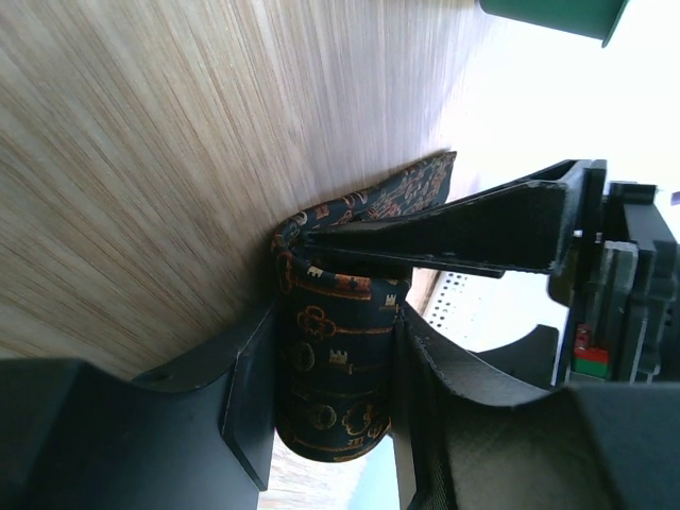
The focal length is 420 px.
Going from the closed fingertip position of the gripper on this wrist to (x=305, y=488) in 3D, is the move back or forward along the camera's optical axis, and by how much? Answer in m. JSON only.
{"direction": "forward", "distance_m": 0.160}

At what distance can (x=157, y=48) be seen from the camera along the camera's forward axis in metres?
0.074

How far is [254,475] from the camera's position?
0.296ft

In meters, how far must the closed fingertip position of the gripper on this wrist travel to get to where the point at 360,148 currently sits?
0.070

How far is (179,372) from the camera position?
7.5 centimetres

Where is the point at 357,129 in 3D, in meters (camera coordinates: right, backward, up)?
(0.006, -0.167, 0.050)

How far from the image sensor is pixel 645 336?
10.2cm

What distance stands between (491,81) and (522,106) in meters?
0.224

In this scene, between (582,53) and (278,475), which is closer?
(278,475)

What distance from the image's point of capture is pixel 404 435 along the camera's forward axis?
3.70 inches

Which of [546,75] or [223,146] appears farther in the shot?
[546,75]

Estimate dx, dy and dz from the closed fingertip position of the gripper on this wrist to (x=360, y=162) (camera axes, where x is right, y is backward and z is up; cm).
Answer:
(1.1, -3.3, 5.9)

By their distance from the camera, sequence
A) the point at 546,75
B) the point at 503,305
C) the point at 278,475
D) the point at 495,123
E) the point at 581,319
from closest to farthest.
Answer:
the point at 581,319 → the point at 278,475 → the point at 546,75 → the point at 495,123 → the point at 503,305

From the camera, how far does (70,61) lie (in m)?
0.061

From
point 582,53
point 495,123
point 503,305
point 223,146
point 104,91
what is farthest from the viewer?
point 503,305

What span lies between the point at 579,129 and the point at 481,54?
376mm

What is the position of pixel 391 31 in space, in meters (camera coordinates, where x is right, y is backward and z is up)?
(0.020, -0.164, 0.089)

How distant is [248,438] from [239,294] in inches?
2.14

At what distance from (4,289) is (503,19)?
1.476 ft

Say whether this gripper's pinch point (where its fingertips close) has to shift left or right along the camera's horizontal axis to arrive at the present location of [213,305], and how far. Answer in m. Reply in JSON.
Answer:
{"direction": "left", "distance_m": 0.033}

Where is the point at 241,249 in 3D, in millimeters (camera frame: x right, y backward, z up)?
(-29, -120, 2)

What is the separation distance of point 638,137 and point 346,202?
2.082 ft

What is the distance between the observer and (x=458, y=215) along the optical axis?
114mm

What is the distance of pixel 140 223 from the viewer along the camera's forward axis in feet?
0.275

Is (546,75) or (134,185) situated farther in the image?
(546,75)

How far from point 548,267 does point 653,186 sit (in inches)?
3.41

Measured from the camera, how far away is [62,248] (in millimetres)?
70
